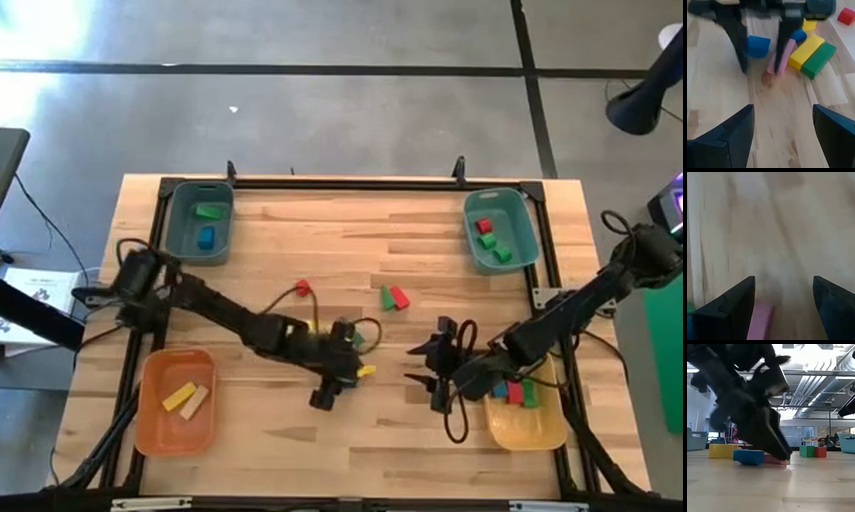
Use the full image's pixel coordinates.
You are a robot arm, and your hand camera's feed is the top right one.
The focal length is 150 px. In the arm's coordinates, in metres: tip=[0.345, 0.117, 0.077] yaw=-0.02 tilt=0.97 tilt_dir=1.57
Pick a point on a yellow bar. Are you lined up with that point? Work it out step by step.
Yellow bar: pixel (806, 50)
Spot straight below the gripper: (781, 142)
Offset right in the image ≈ 0.045 m
Offset up in the image ≈ 0.142 m
Image right, in the arm's axes = (cos(yaw), sin(yaw)) = (cos(-0.02), sin(-0.02)) = (1.000, -0.020)
Image up, in the arm's axes = (-sin(yaw), cos(yaw)) = (0.020, 1.000)
Move = offset right * image right + offset up * image up = 0.045 * (1.000, -0.020) + 0.142 * (0.020, 1.000) = (0.048, 0.141) m
Target = tip + move = (0.345, 0.117) + (0.048, 0.141) = (0.393, 0.258) m
Length of the move = sqrt(0.048^2 + 0.141^2) = 0.149 m
Lined up (within 0.02 m)? 0.149 >= 0.02, so no
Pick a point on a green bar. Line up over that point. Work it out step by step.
Green bar: pixel (818, 59)
Spot straight below the gripper: (781, 142)
Offset right in the image ≈ 0.063 m
Offset up in the image ≈ 0.122 m
Image right, in the arm's axes = (cos(yaw), sin(yaw)) = (cos(-0.02), sin(-0.02)) = (1.000, -0.020)
Image up, in the arm's axes = (-sin(yaw), cos(yaw)) = (0.020, 1.000)
Move = offset right * image right + offset up * image up = 0.063 * (1.000, -0.020) + 0.122 * (0.020, 1.000) = (0.065, 0.121) m
Target = tip + move = (0.345, 0.117) + (0.065, 0.121) = (0.410, 0.238) m
Length of the move = sqrt(0.065^2 + 0.121^2) = 0.137 m
Lined up to begin with (within 0.02 m)? 0.137 >= 0.02, so no
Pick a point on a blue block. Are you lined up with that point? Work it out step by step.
Blue block: pixel (758, 45)
Spot straight below the gripper: (781, 142)
Offset right in the image ≈ -0.034 m
Offset up in the image ≈ 0.143 m
Image right, in the arm's axes = (cos(yaw), sin(yaw)) = (cos(-0.02), sin(-0.02)) = (1.000, -0.020)
Image up, in the arm's axes = (-sin(yaw), cos(yaw)) = (0.020, 1.000)
Move = offset right * image right + offset up * image up = -0.034 * (1.000, -0.020) + 0.143 * (0.020, 1.000) = (-0.031, 0.144) m
Target = tip + move = (0.345, 0.117) + (-0.031, 0.144) = (0.314, 0.261) m
Length of the move = sqrt((-0.031)^2 + 0.144^2) = 0.147 m
Lined up (within 0.02 m)? 0.147 >= 0.02, so no
